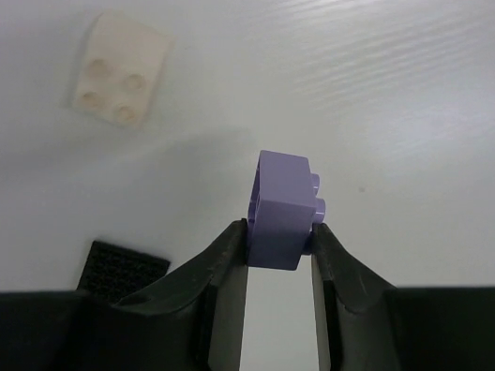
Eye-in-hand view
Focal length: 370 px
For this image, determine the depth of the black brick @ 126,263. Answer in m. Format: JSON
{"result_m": 0.230}

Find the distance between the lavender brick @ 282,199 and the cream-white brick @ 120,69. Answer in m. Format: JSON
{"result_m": 0.126}

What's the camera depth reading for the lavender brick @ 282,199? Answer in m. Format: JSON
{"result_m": 0.120}

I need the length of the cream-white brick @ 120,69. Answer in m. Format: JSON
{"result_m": 0.054}

